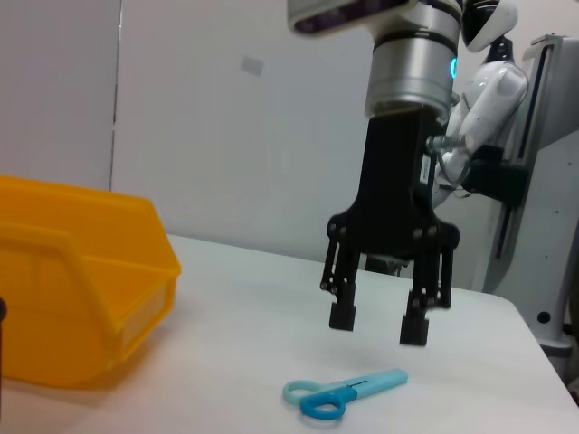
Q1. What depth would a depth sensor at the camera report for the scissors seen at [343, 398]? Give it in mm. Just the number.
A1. 427

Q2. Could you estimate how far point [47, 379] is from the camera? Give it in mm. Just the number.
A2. 393

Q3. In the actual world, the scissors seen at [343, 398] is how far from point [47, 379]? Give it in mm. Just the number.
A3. 217

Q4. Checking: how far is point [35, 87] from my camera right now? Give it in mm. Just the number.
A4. 806

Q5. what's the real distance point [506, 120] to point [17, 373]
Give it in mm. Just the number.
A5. 1742

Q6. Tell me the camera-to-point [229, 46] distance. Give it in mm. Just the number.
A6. 772

